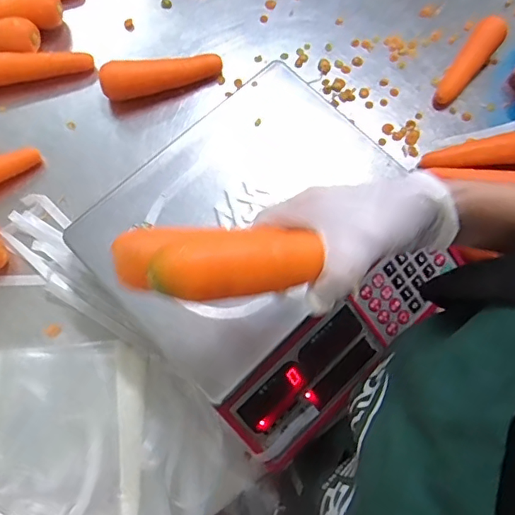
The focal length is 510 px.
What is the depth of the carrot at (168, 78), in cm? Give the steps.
Edge pixels: (99, 82), (221, 73)
True size ≈ 15.2 cm
Size in the image = √((221 − 99)² + (82 − 73)²) = 122 px
Distance = focal length × true size / size in the image = 510 × 15.2 / 122 = 63.5 cm
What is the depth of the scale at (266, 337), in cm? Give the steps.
Edge pixels: (123, 180), (339, 417)
True size ≈ 33.5 cm
Size in the image = √((339 − 123)² + (417 − 180)²) = 321 px
Distance = focal length × true size / size in the image = 510 × 33.5 / 321 = 53.2 cm
